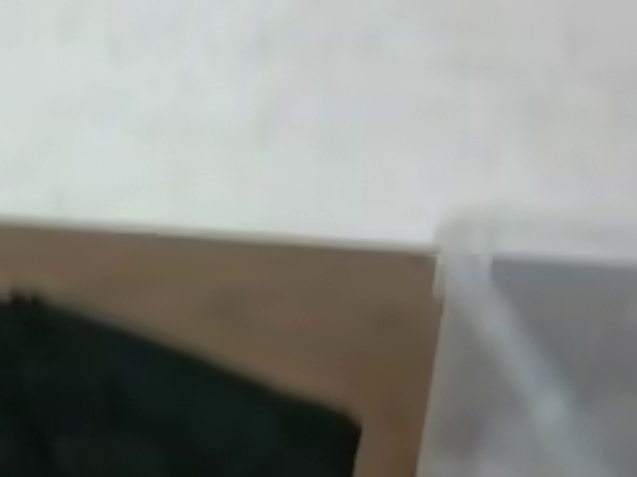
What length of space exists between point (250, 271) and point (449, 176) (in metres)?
0.160

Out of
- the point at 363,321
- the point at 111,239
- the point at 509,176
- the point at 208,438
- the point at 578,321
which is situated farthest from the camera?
the point at 509,176

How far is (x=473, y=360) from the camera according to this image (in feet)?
1.121

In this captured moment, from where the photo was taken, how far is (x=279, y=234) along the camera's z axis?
2.117 feet

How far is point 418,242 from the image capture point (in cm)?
66.8

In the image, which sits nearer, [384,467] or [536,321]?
[536,321]

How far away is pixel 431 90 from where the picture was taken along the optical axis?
2.022 feet

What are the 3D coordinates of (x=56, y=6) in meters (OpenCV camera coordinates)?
(-0.172, -0.154, 0.543)

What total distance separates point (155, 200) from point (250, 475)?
290mm

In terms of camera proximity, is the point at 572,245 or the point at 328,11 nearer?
the point at 572,245

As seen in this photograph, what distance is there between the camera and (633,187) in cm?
67.8

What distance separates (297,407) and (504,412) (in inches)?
5.24

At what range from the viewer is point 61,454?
320 millimetres

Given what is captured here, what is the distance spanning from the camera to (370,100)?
612mm

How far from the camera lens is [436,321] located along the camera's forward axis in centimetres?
58.2

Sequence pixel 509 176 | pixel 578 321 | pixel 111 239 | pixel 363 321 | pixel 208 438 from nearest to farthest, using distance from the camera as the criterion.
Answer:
pixel 208 438
pixel 578 321
pixel 363 321
pixel 111 239
pixel 509 176

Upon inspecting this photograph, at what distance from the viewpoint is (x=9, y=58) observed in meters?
0.552

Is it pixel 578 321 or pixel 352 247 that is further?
pixel 352 247

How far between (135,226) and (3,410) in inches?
12.06

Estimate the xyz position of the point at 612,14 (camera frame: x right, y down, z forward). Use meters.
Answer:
(0.186, -0.147, 0.620)

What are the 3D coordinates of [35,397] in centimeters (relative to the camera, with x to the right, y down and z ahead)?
(-12.0, 6.8, 34.6)

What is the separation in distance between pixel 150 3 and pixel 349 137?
0.549 ft

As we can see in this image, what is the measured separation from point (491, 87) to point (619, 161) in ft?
0.373
